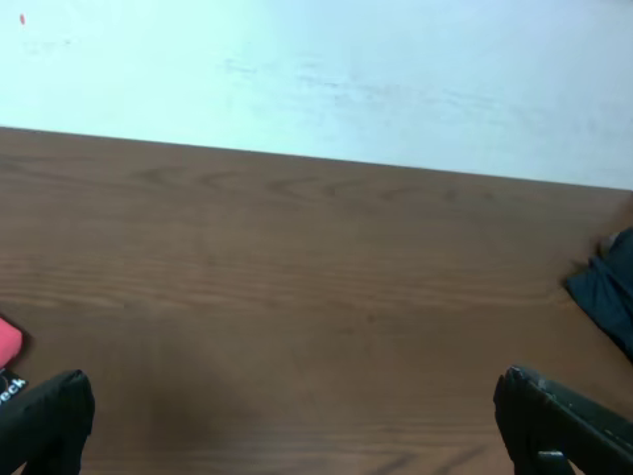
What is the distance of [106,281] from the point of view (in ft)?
1.568

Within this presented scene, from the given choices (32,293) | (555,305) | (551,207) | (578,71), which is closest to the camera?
(32,293)

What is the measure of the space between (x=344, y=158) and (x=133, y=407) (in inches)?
22.65

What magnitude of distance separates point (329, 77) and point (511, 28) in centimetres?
31.2

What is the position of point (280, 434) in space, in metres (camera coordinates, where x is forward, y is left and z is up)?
(0.401, 0.035, -0.186)

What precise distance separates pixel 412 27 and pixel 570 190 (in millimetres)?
559

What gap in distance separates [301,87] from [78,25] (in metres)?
0.336

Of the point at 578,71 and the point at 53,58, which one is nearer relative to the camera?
the point at 53,58

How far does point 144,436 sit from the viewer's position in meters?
0.368

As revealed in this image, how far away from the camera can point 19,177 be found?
56.8 cm

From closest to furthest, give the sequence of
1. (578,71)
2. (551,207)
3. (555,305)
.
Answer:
1. (555,305)
2. (578,71)
3. (551,207)

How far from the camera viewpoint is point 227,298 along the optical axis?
0.506 meters

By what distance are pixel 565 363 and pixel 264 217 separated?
450mm

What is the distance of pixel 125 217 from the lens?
0.565 meters

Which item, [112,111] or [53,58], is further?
[112,111]

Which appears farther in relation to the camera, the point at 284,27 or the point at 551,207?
the point at 551,207

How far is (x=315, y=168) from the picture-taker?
77.8 cm

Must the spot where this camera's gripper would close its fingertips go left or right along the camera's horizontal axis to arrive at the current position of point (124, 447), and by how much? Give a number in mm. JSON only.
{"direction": "left", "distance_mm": 159}

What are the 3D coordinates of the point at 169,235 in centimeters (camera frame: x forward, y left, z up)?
(56.0, 19.6, 0.3)

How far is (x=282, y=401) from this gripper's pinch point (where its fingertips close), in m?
0.358

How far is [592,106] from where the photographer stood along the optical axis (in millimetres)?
864

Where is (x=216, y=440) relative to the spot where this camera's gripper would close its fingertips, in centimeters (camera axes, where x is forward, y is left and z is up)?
(28.7, 8.5, -14.9)

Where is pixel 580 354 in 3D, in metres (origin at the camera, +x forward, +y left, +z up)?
(0.587, -0.354, -0.157)

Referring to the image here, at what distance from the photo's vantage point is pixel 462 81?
30.04 inches

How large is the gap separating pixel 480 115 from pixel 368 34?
284 millimetres

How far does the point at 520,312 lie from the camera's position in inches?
24.49

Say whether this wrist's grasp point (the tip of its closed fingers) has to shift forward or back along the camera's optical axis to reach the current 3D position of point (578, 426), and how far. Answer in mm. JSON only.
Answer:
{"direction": "back", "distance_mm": 24}
